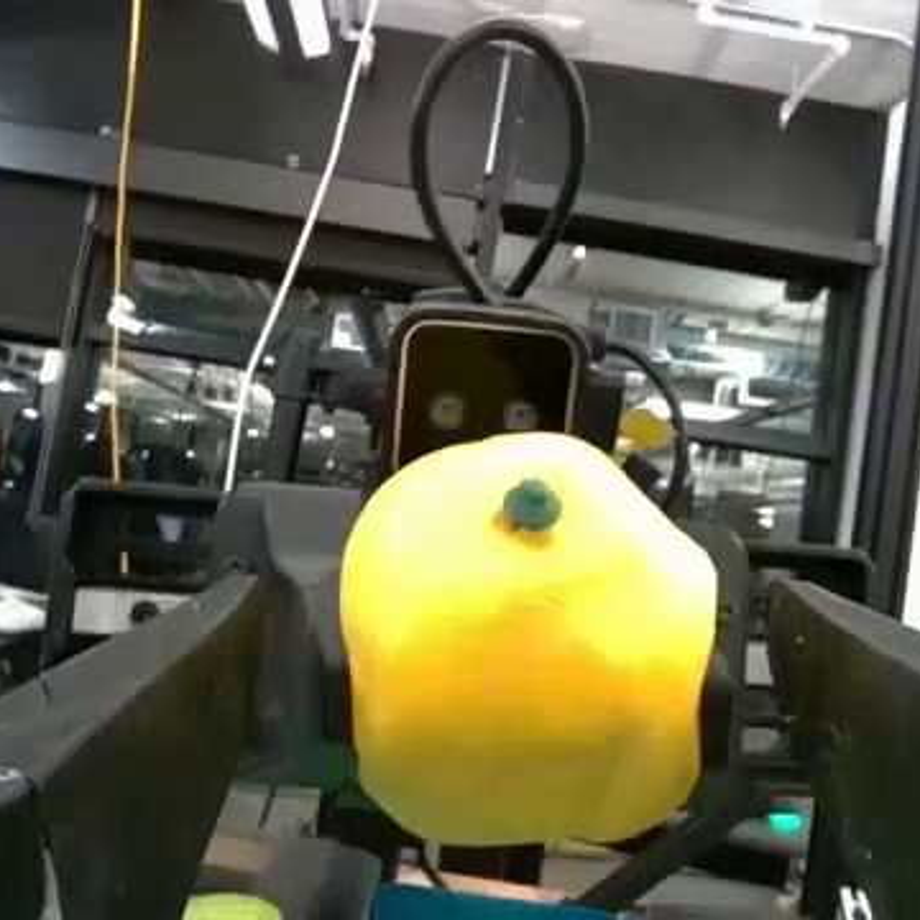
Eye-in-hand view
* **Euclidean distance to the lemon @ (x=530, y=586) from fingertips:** 2.4 centimeters
